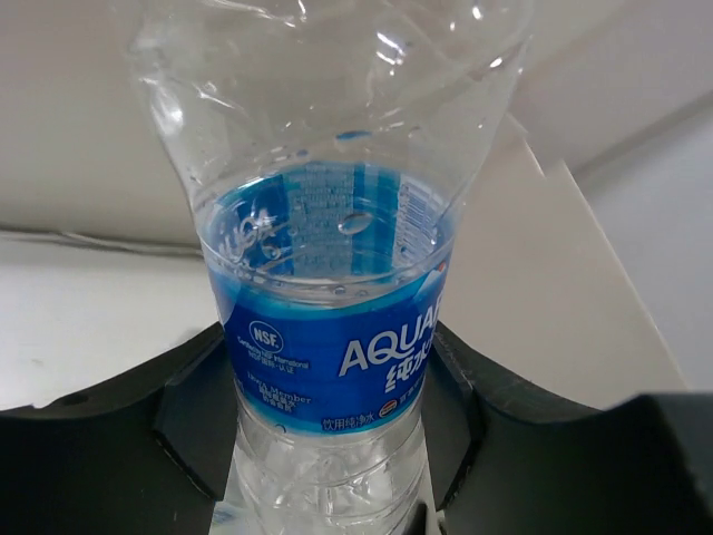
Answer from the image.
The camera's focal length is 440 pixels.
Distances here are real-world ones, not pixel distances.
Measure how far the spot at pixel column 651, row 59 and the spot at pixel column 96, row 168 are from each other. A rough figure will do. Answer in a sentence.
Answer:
The actual distance between the spot at pixel column 651, row 59 and the spot at pixel column 96, row 168 is close to 34 inches.
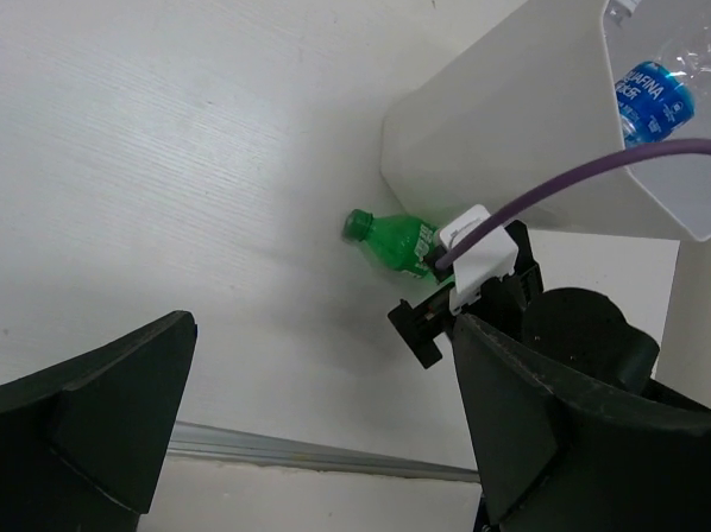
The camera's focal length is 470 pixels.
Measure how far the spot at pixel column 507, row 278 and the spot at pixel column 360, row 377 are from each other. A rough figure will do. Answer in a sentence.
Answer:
The actual distance between the spot at pixel column 507, row 278 and the spot at pixel column 360, row 377 is close to 9 inches.
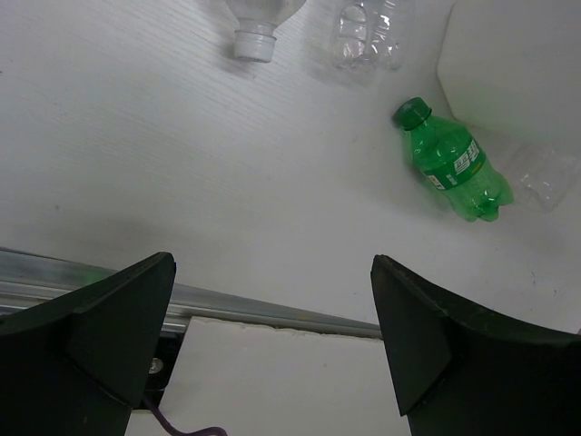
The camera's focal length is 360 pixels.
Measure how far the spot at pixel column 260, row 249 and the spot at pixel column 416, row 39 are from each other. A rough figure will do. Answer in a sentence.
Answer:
The actual distance between the spot at pixel column 260, row 249 and the spot at pixel column 416, row 39 is close to 10 inches.
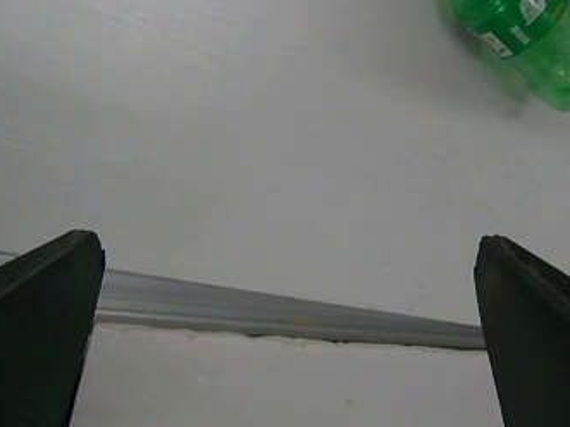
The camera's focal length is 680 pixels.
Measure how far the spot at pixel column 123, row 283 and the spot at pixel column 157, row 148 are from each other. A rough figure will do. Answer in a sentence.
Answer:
The actual distance between the spot at pixel column 123, row 283 and the spot at pixel column 157, row 148 is close to 3 inches.
